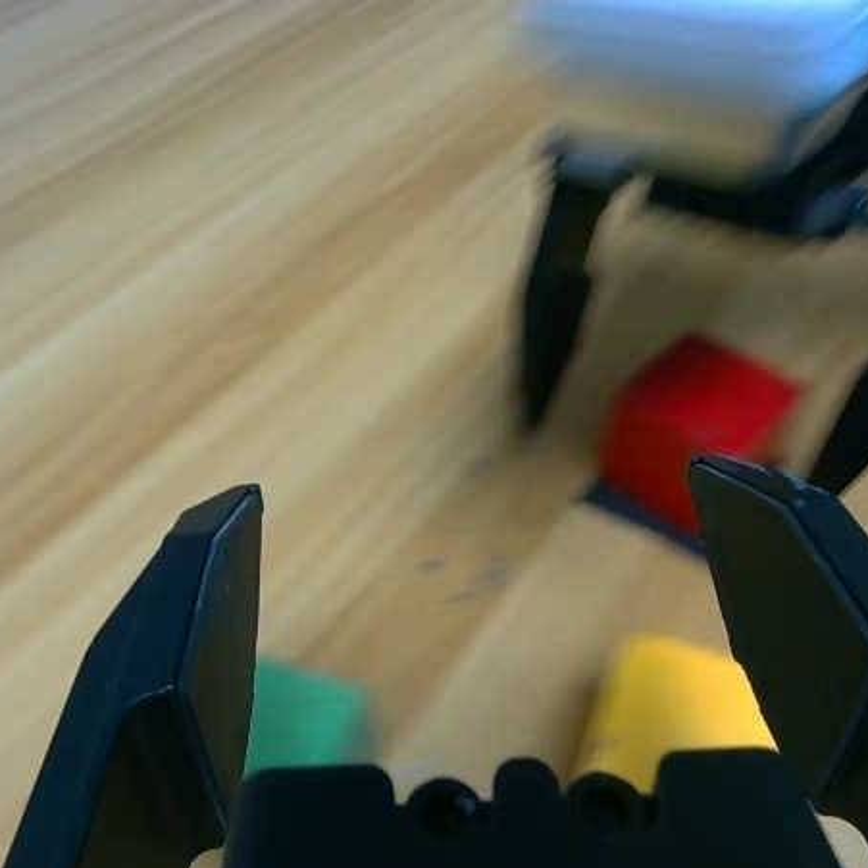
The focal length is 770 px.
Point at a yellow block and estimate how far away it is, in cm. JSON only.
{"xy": [676, 693], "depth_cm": 16.6}
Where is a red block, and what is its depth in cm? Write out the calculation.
Position in the image: (701, 399)
Edges: (648, 508), (738, 355)
Span in the image = sqrt((738 - 648)^2 + (508 - 355)^2) = 178 px
Physical span ≈ 5.4 cm
Distance from the camera = focal length * physical span / span in the image = 770 * 5.4 / 178 = 23.4 cm
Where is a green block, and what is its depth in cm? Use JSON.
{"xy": [308, 722], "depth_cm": 18.1}
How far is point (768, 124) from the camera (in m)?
0.104
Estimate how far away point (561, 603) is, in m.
0.226
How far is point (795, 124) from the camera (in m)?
0.103
